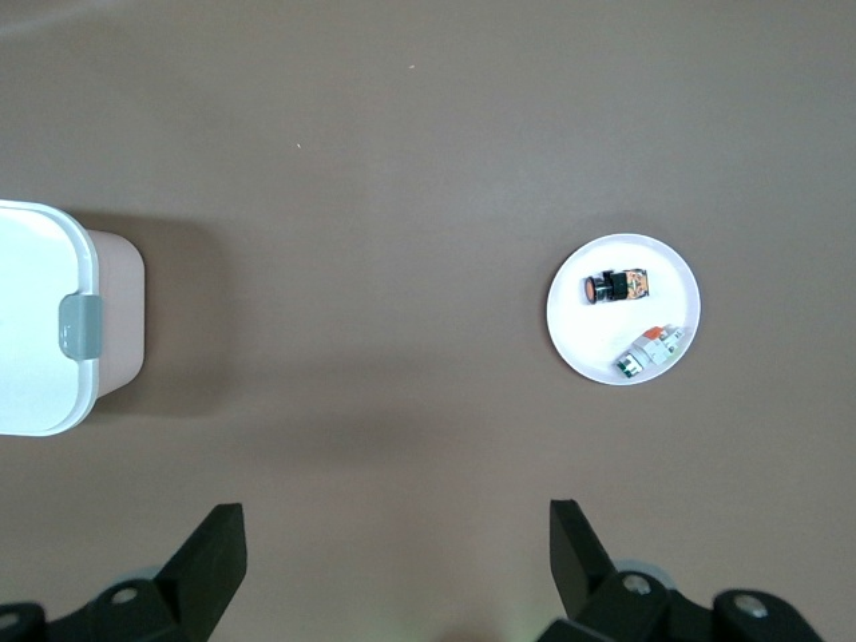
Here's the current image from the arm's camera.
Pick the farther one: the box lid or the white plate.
the white plate
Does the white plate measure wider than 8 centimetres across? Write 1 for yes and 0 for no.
1
